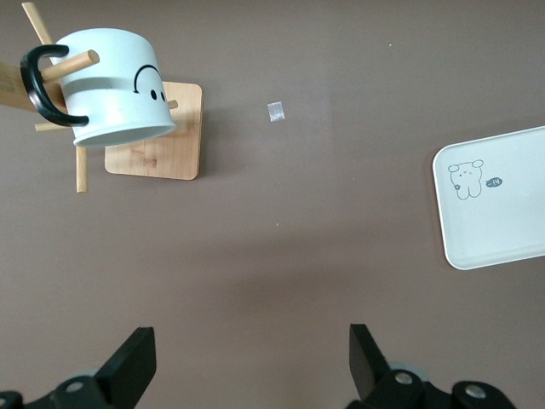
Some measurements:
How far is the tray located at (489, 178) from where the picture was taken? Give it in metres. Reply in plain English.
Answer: The distance from the camera to the tray located at (489, 178) is 0.559 m.
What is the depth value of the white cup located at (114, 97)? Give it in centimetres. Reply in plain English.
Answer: The camera sees the white cup located at (114, 97) at a depth of 27.9 cm.
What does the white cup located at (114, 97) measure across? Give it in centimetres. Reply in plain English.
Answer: A grasp on the white cup located at (114, 97) requires a jaw opening of about 10.7 cm.
